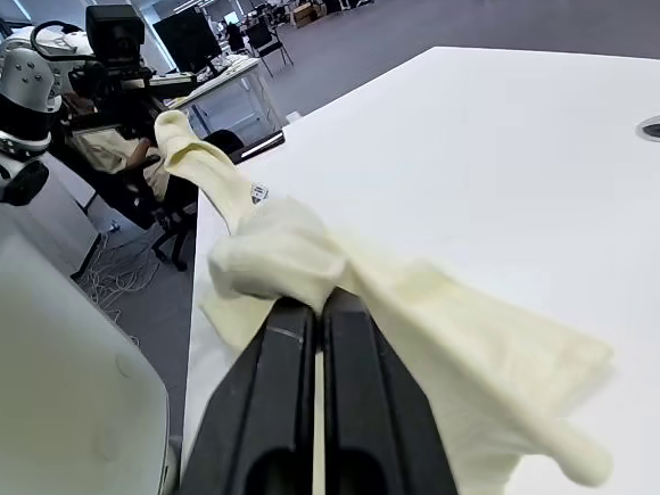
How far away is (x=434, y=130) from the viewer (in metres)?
0.546

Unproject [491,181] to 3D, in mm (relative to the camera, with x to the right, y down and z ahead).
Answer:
(178, -72, 393)

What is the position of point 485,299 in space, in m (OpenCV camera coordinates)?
(0.122, 0.042, 0.273)

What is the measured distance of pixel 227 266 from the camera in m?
0.098

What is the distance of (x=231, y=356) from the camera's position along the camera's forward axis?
0.323 meters

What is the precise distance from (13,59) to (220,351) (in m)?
0.371

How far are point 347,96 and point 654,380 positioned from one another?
2.686 ft

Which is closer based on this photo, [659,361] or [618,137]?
[659,361]

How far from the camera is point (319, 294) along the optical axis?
8.6 cm

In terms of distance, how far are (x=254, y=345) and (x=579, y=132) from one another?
1.514ft

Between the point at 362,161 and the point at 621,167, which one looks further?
the point at 362,161

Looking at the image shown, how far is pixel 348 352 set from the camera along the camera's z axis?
6.8 cm

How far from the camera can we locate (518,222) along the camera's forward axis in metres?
0.330

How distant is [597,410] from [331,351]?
0.679 ft

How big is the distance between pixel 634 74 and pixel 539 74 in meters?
0.126

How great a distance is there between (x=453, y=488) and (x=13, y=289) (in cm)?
23.9

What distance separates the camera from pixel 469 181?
40.9 cm

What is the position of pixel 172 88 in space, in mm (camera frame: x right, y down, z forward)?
(-175, -176, 394)

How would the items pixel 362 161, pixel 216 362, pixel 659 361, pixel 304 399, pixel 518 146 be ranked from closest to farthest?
pixel 304 399 < pixel 659 361 < pixel 216 362 < pixel 518 146 < pixel 362 161

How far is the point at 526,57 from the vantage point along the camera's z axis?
61.4cm

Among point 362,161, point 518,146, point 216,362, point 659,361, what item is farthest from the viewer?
point 362,161

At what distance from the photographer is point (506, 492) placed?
0.566ft
